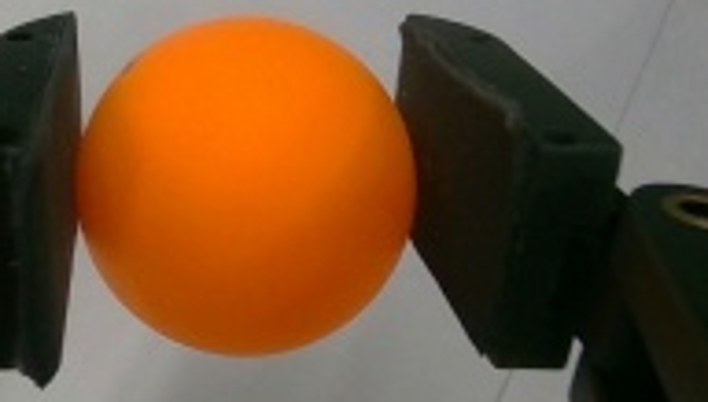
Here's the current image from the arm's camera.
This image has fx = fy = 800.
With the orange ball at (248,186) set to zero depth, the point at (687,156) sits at 134 mm.
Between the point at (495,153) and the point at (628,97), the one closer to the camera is the point at (495,153).
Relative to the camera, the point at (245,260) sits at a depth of 92 mm.
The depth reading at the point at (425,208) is 110 mm.
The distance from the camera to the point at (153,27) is 200 mm.
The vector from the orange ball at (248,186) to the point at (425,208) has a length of 28 mm.
